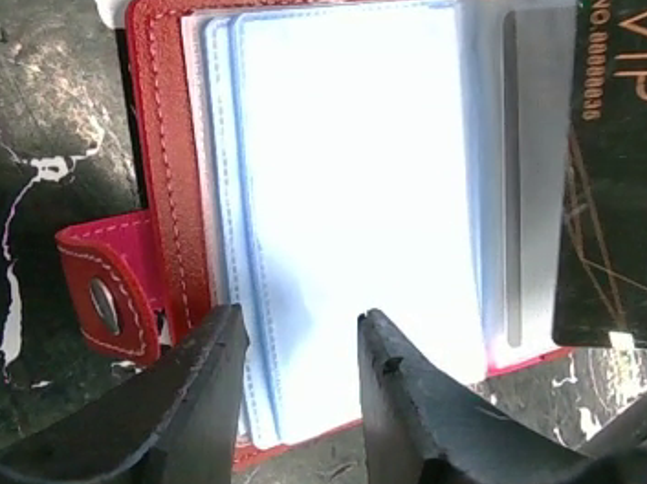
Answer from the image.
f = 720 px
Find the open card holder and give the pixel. <176, 153>
